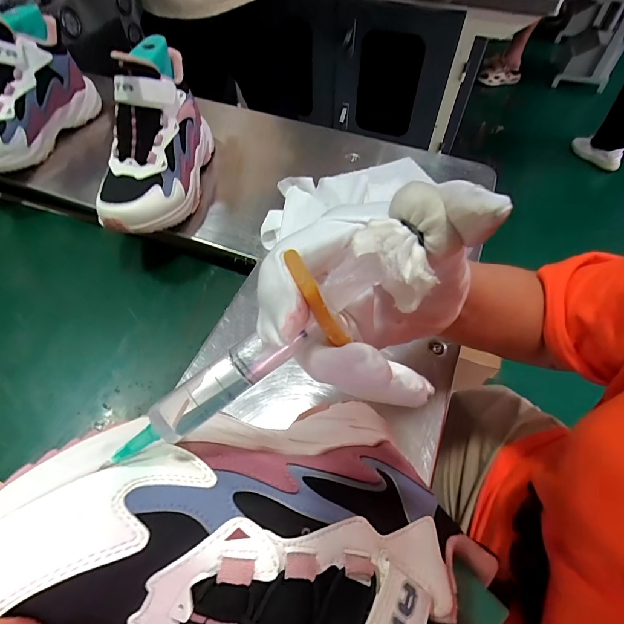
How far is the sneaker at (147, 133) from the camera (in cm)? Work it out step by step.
Edges: (161, 35), (140, 234)
Physical span across the view ≈ 23.8 cm
Span in pixels = √((161 - 140)² + (234 - 35)²) = 200 px
Focal length ≈ 370 px
Depth = focal length · physical span / span in pixels = 370 · 23.8 / 200 = 44.0 cm
